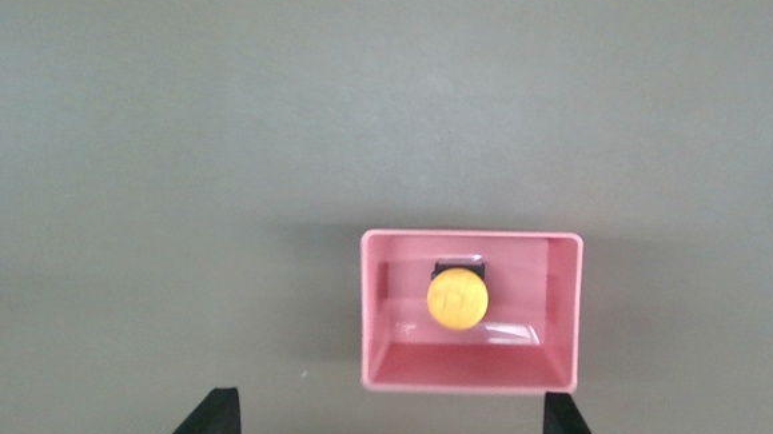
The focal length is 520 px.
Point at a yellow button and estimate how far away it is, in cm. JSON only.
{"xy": [458, 298], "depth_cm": 32.7}
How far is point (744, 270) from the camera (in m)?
0.41
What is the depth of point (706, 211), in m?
0.40
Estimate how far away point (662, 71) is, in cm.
39.3
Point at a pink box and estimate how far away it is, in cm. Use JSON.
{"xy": [524, 347], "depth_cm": 40.8}
